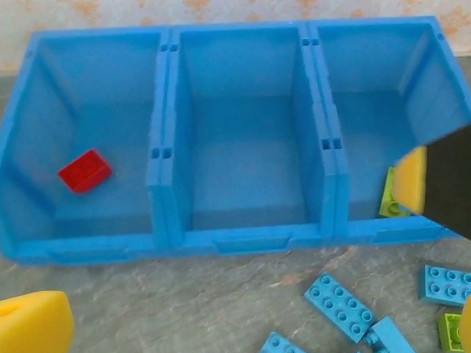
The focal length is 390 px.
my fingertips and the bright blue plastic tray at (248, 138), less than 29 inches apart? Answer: yes
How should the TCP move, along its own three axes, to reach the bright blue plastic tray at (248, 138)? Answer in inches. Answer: 0.9 left, 4.4 down and 15.2 forward
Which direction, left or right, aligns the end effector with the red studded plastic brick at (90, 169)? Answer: left
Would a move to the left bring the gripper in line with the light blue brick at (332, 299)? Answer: no
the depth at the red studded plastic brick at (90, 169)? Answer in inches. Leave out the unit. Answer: 17.5
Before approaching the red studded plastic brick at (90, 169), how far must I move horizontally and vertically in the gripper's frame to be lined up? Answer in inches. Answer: 7.8 left and 5.0 down
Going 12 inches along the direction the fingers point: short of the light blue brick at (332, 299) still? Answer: no
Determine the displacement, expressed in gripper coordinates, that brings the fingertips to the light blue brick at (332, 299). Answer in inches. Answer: 2.5 right, 8.2 down and 8.4 forward
